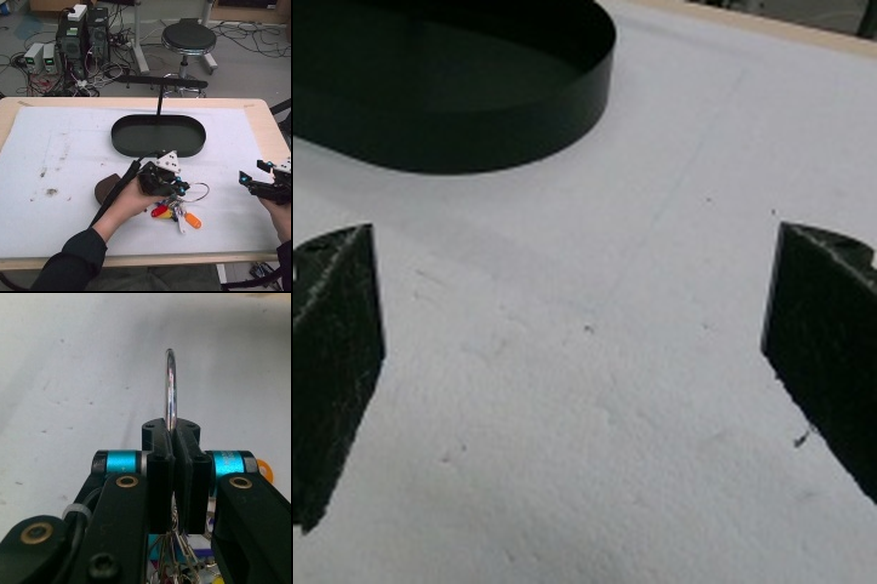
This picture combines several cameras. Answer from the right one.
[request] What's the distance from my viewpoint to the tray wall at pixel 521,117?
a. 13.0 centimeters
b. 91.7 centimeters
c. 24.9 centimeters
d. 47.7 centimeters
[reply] c
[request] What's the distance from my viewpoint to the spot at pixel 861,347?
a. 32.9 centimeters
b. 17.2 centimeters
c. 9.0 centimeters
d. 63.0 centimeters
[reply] c
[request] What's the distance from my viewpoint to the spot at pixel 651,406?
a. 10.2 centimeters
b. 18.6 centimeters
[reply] b
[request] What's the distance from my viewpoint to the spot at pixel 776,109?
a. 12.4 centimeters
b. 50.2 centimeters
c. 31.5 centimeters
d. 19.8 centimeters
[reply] c
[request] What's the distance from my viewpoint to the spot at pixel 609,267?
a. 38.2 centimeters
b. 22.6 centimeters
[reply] b
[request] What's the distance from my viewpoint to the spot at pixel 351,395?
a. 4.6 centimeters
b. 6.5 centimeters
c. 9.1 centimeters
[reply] c
